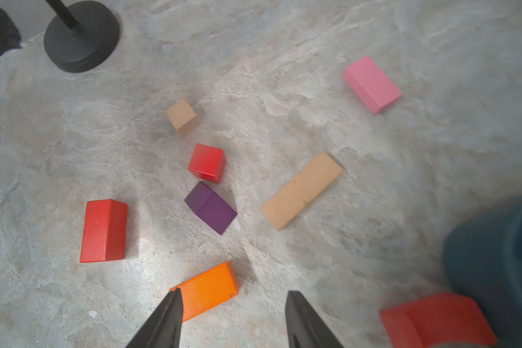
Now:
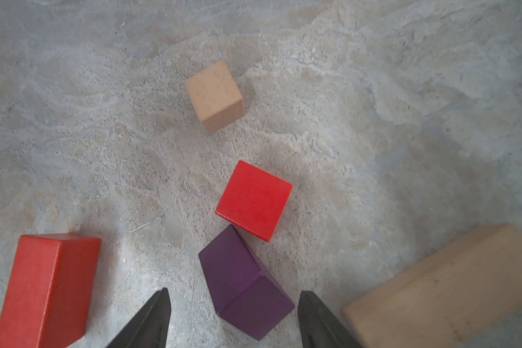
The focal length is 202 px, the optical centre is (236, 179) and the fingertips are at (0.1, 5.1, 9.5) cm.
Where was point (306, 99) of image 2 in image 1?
[231, 111]
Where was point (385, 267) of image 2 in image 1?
[278, 185]
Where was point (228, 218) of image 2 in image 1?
[195, 170]
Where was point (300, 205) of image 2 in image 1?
[234, 164]
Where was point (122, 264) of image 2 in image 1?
[142, 215]
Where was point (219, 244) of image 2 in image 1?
[194, 190]
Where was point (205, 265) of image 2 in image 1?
[189, 204]
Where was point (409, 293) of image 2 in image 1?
[283, 189]
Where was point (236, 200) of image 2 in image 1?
[197, 161]
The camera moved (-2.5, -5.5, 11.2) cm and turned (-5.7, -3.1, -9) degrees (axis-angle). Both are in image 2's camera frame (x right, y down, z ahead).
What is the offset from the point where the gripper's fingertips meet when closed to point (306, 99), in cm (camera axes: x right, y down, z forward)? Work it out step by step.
Match in image 1: (231, 111)
Lens distortion: small
Corrected for the turn = (231, 111) rotated by (5.7, 3.1, 9) degrees = (255, 89)
Shift in x = 255 - 306 = -51 px
Pixels from centre = 255 - 236 = 19 px
Depth = (focal length * move right - pixels from centre * move ahead) / shift = (202 * (-2.5) - 19 * 11.2) / (-51) = (-505 - 212.8) / (-51) = -717.8 / (-51) = 14.1 cm
Right of the camera: about 4.9 cm
Down from the camera: about -5.2 cm
From the fingertips = (right, down, depth) - fingertips = (4.9, -5.2, 14.1) - (0.1, 5.1, 9.5) = (4.8, -10.3, 4.6) cm
Between the fingers? no
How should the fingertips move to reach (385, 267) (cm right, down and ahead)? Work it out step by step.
Match in image 1: (278, 185)
Lens distortion: small
Corrected for the turn = (278, 185) rotated by (5.7, 3.1, 9) degrees = (290, 172)
Shift in x = 290 - 385 = -95 px
Pixels from centre = 290 - 236 = 54 px
Depth = (focal length * move right - pixels from centre * move ahead) / shift = (202 * (-2.5) - 54 * 11.2) / (-95) = (-505 - 604.8) / (-95) = -1109.8 / (-95) = 11.7 cm
Right of the camera: about 8.7 cm
Down from the camera: about 4.8 cm
From the fingertips = (right, down, depth) - fingertips = (8.7, 4.8, 11.7) - (0.1, 5.1, 9.5) = (8.6, -0.3, 2.2) cm
Between the fingers? no
